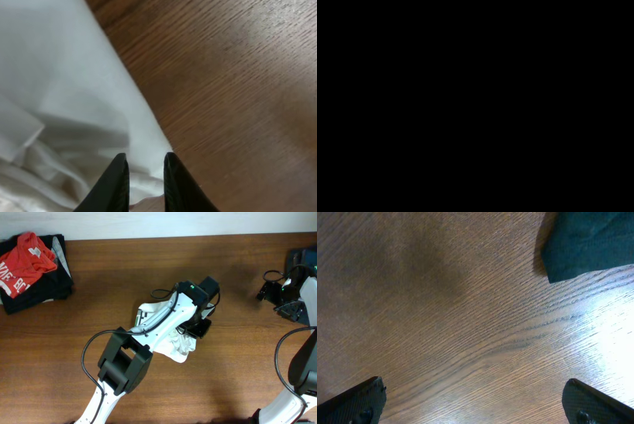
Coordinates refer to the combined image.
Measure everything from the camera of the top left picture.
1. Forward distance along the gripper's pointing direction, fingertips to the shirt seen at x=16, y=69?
1.4 in in the pointing direction.
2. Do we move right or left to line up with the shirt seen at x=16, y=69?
Left, that's it.
